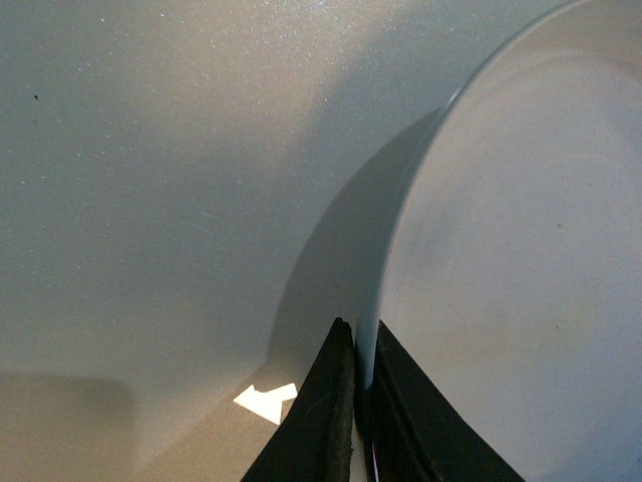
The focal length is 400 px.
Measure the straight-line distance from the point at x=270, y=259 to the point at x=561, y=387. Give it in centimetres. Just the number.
10.8
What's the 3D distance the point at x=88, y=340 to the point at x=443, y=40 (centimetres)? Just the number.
13.7
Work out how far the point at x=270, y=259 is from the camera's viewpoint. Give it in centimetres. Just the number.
11.5
